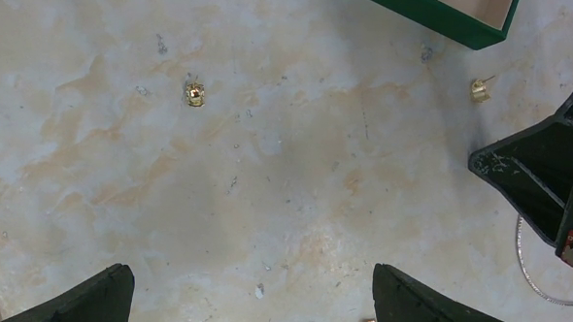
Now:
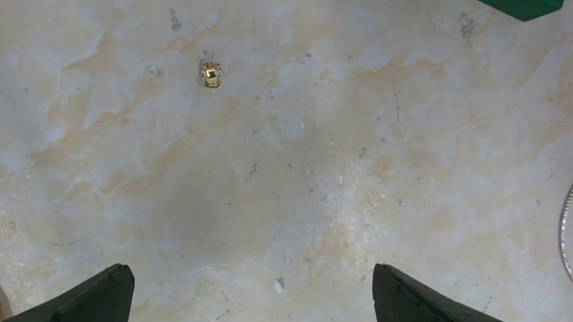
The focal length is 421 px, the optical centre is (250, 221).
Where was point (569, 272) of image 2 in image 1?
[527, 276]
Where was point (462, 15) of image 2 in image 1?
[422, 43]
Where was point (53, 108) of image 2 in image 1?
[47, 124]
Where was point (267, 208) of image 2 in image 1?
[247, 217]
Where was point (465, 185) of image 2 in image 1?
[429, 197]
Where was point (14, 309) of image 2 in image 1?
[4, 315]
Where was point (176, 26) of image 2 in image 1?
[162, 50]
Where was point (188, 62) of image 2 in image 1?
[174, 83]
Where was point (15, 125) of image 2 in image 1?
[9, 140]
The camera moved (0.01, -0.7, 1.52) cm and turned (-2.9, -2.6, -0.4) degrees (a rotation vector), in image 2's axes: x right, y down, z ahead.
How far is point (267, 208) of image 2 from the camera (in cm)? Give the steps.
Same point in image 1: (247, 217)
Lens distortion: small
Corrected for the turn = (247, 217) rotated by (2.9, 2.6, 0.4) degrees = (266, 196)
Parallax in y = 196 - 208 = -12 px
Pixels from centre = 196 - 221 = -25 px
Depth = (focal length * move down - pixels from centre * move ahead) / parallax = (421 * (-0.7) - (-25) * 1.52) / (-12) = (-294.7 - (-38)) / (-12) = -256.7 / (-12) = 21.4 cm
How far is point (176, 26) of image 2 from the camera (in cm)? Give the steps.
Same point in image 1: (162, 50)
Lens distortion: small
Corrected for the turn = (162, 50) rotated by (2.9, 2.6, 0.4) degrees = (181, 26)
Parallax in x = 181 - 176 = 5 px, too small to triangulate
Estimated depth: about 20.0 cm
